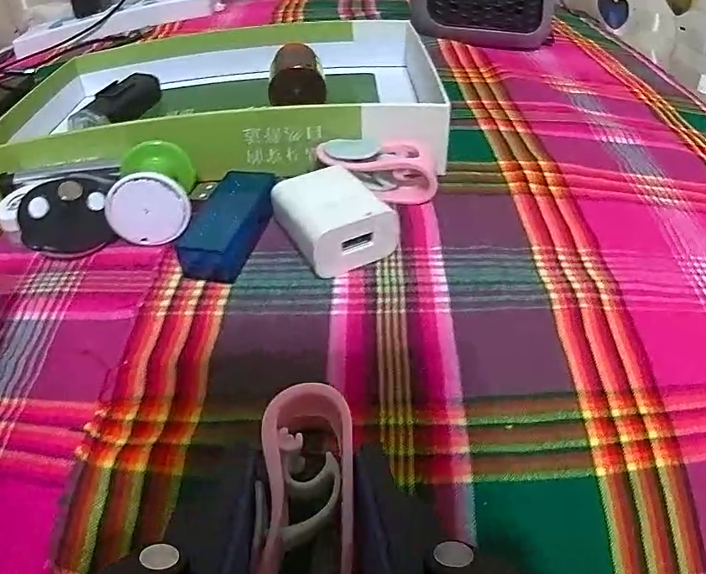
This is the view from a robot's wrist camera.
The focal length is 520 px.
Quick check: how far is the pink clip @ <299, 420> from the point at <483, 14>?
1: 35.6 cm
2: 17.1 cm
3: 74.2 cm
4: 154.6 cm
1: 35.6 cm
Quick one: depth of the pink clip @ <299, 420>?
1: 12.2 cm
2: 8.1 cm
1: 12.2 cm
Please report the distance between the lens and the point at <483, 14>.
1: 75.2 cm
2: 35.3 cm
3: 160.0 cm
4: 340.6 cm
2: 35.3 cm
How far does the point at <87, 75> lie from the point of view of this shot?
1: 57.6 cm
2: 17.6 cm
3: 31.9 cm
3: 31.9 cm
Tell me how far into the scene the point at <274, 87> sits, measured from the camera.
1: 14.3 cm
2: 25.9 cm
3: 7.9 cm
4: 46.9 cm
2: 25.9 cm
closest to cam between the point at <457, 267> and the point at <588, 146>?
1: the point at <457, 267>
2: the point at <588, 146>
1: the point at <457, 267>
